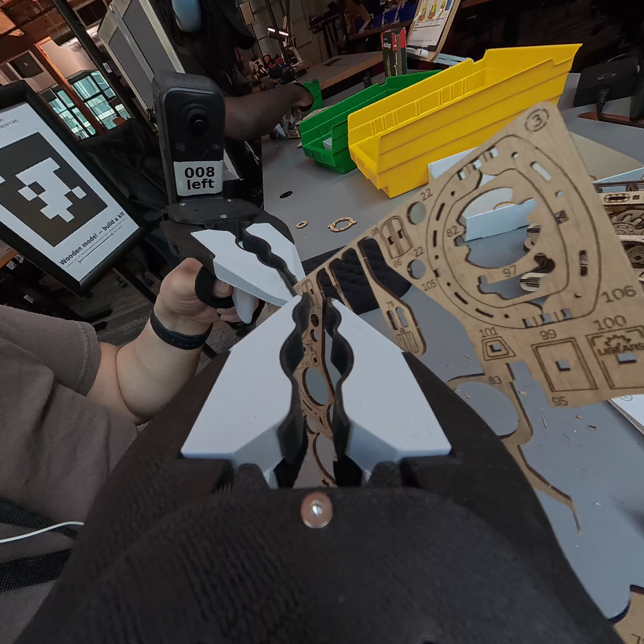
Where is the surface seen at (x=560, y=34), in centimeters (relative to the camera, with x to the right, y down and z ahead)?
(216.3, -260.3, 244.5)

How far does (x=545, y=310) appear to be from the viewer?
0.257ft

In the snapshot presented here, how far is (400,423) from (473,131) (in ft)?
1.674

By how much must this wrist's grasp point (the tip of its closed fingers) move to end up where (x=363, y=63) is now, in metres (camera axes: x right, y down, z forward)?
(0.215, -1.319, 1.240)

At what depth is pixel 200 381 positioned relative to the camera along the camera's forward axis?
8.3 cm

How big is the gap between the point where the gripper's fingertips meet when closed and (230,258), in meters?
0.067

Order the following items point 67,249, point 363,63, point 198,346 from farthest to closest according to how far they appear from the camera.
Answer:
point 363,63 > point 67,249 > point 198,346

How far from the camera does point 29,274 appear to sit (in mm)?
2269

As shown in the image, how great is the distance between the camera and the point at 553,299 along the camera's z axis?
0.251 ft

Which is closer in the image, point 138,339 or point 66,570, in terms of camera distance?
point 66,570

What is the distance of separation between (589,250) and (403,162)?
43.0 cm

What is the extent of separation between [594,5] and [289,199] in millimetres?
2597

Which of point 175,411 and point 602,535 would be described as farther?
point 602,535

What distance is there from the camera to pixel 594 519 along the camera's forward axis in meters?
0.152

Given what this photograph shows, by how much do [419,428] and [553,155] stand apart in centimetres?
7.9

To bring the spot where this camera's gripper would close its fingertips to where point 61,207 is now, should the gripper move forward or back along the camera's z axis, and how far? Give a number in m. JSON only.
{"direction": "forward", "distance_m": 0.385}

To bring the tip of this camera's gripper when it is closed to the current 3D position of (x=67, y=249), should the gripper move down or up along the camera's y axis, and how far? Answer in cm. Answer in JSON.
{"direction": "up", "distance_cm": 13.3}

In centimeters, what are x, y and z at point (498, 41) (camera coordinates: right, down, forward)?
(173.0, -275.1, 265.3)

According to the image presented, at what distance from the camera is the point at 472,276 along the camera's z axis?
9.2 centimetres

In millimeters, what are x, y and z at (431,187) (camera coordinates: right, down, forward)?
(38, -47, 94)

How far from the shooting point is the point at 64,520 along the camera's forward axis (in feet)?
0.683

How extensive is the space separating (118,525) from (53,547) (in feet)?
0.792

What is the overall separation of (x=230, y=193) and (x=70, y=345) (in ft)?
2.463

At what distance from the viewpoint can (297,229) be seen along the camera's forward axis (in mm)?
517

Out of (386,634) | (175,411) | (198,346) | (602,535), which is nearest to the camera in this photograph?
(386,634)

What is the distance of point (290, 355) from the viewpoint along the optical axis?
3.92 inches

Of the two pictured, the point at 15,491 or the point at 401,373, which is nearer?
the point at 401,373
